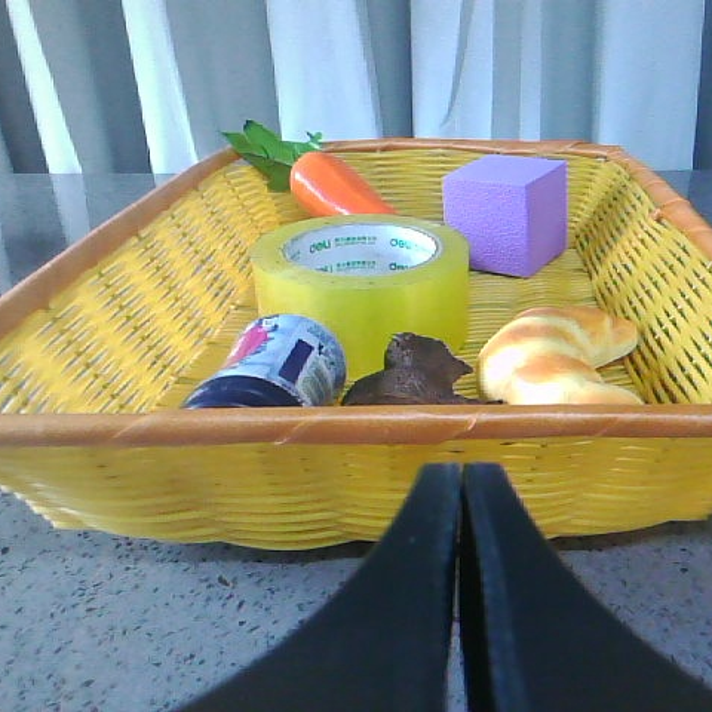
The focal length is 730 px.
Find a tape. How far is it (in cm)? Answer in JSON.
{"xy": [377, 278], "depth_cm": 33.6}
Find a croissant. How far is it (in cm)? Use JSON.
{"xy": [542, 359], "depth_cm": 28.7}
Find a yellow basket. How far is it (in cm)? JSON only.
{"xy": [110, 334], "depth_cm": 31.5}
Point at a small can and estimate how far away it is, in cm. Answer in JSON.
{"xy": [288, 359], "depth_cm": 26.9}
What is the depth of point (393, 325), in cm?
33.5
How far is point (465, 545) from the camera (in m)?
0.10
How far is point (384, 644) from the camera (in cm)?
6.6
